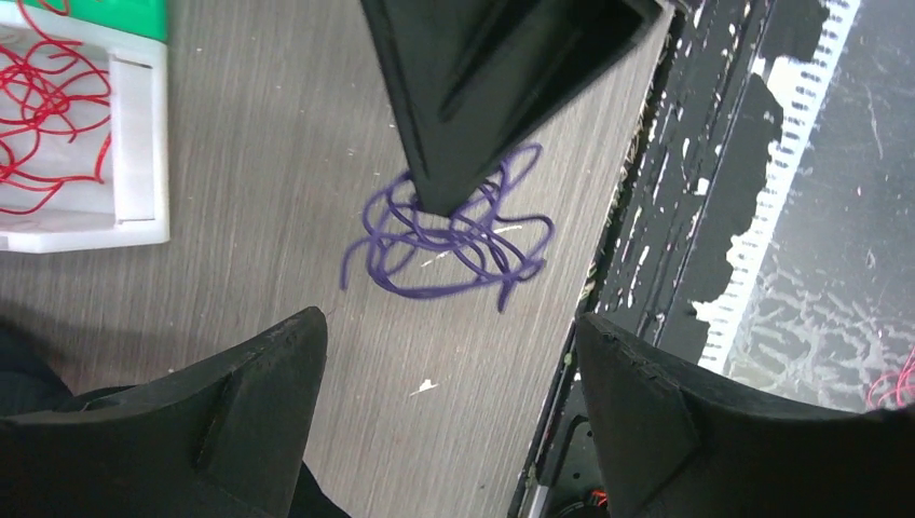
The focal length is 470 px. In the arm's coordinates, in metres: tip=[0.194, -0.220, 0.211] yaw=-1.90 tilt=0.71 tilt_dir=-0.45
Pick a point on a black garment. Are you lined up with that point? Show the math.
Black garment: at (32, 389)
Spot straight below the gripper: (426, 241)
Gap right in the image ≈ -0.204 m
Gap up in the image ≈ -0.059 m
Image right, in the arm's axes = (cos(yaw), sin(yaw)) = (cos(-1.90), sin(-1.90)) = (-0.323, -0.946)
Image up, in the arm's axes = (-sin(yaw), cos(yaw)) = (0.946, -0.323)
Move = gap right * image right + gap up * image up = -0.204 * (-0.323, -0.946) + (-0.059) * (0.946, -0.323) = (0.010, 0.212) m
New position = tip + move = (0.194, -0.220) + (0.010, 0.212) = (0.204, -0.008) m
Length of the move = sqrt(0.010^2 + 0.212^2) = 0.212 m
Lined up (within 0.02 m)? 0.212 >= 0.02, so no
